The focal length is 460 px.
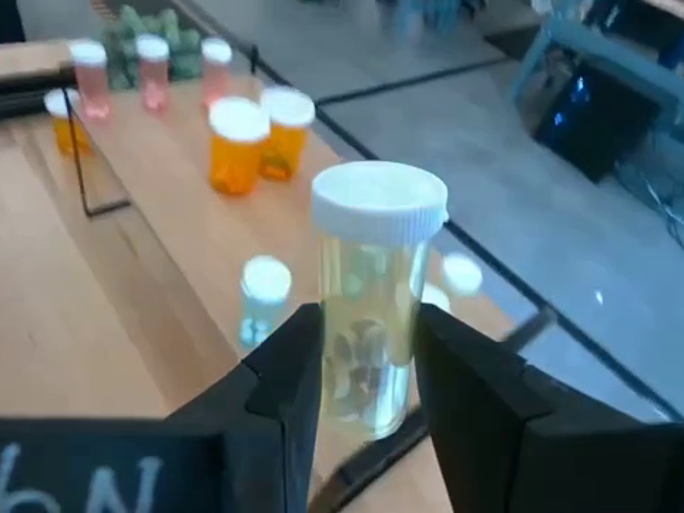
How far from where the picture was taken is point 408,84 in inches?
113.86

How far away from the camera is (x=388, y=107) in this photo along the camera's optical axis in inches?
103.14

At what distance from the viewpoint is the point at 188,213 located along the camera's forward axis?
13.97 inches

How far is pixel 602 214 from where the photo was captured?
238.2cm

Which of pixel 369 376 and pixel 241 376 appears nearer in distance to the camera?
pixel 241 376

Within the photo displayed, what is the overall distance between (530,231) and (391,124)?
0.92 m

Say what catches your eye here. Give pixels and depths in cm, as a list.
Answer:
- pale yellow bottle (371, 308): 10.0 cm

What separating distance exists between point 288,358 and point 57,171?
0.59 metres

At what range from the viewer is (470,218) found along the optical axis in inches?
81.28

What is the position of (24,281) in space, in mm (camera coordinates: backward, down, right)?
(-436, 25, -313)

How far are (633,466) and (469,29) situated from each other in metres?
4.56

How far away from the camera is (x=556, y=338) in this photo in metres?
1.69

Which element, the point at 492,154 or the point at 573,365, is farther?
the point at 492,154

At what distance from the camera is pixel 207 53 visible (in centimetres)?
41.3

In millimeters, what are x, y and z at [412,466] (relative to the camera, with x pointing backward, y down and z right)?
(-415, 188, 63)

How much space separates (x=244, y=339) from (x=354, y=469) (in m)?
0.10

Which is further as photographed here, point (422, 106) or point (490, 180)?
point (422, 106)

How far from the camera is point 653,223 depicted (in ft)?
8.06
